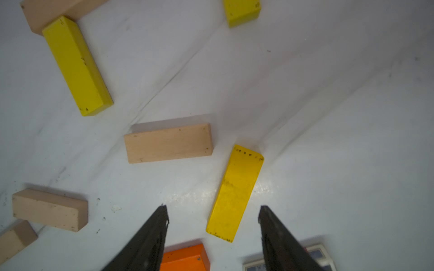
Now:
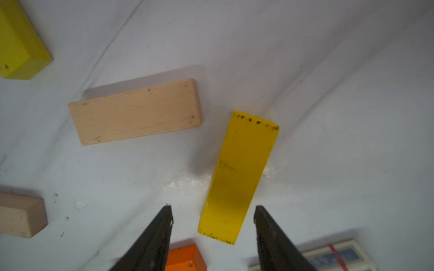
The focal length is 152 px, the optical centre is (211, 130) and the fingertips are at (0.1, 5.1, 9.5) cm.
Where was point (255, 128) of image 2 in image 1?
[248, 158]
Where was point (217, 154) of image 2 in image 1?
[222, 174]
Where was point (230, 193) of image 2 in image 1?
[230, 202]
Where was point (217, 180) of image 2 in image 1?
[221, 193]
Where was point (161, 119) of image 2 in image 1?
[185, 149]
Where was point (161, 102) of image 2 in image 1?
[187, 138]
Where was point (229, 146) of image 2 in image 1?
[230, 170]
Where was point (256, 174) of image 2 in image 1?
[248, 190]
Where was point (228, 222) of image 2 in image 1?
[228, 224]
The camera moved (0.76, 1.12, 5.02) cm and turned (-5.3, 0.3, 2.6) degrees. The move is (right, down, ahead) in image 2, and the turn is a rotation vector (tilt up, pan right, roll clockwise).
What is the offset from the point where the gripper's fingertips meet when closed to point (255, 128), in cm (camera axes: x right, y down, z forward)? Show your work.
Match in image 1: (248, 158)
Lens distortion: small, but non-square pixels can throw off triangulation
Estimated depth ≈ 9.2 cm
Right of the camera = (x - centre x) · depth / focal length = (255 - 211) · 9.2 / 152 = 2.7 cm
Down from the camera = (y - centre y) · depth / focal length = (128 - 130) · 9.2 / 152 = -0.1 cm
Offset = (right, down, depth) - fingertips = (2.7, -0.1, 9.2) - (0.1, 5.1, 9.5) = (2.6, -5.2, -0.3) cm
Between the fingers? no
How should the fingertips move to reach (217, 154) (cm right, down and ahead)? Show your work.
Match in image 1: (222, 174)
Lens distortion: small
With the camera's turn undone = (222, 174) rotated by (5.3, -0.3, -2.6) degrees = (223, 159)
Parallax in x = 223 - 217 = 6 px, too small to triangulate
Estimated depth ≈ 11.6 cm
Right of the camera = (x - centre x) · depth / focal length = (217 - 211) · 11.6 / 152 = 0.5 cm
Down from the camera = (y - centre y) · depth / focal length = (154 - 130) · 11.6 / 152 = 1.8 cm
Offset = (right, down, depth) - fingertips = (0.5, 1.8, 11.6) - (0.1, 5.1, 9.5) = (0.4, -3.3, 2.1) cm
Between the fingers? no
